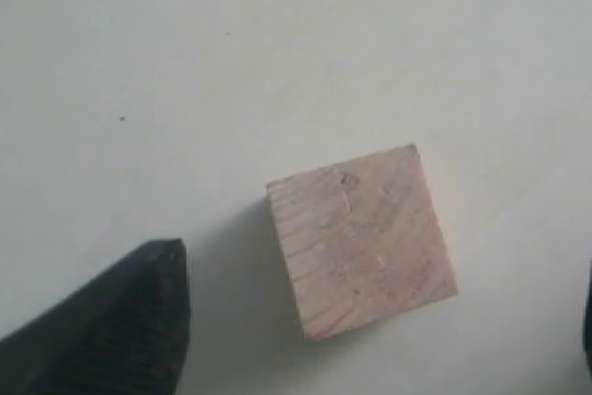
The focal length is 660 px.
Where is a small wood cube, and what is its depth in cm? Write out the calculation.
Position in the image: (362, 246)
Edges: (338, 163), (383, 317)
Apparent span = √((383 − 338)² + (317 − 163)²) = 160 px
Actual span ≈ 3.7 cm
Depth = focal length × actual span / apparent span = 660 × 3.7 / 160 = 15.3 cm
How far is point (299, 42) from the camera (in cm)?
20.3
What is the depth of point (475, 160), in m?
0.204
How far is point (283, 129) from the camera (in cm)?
19.7
